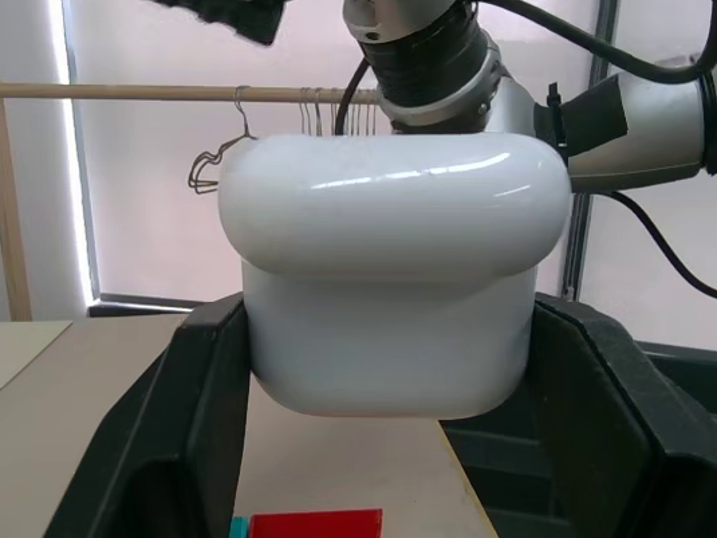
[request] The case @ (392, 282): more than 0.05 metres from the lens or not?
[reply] yes
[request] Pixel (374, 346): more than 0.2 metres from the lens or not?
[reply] no
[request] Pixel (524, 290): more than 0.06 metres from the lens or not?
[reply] yes
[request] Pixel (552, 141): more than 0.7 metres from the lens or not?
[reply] no
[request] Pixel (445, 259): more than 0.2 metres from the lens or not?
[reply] no
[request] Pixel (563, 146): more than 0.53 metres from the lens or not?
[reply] no
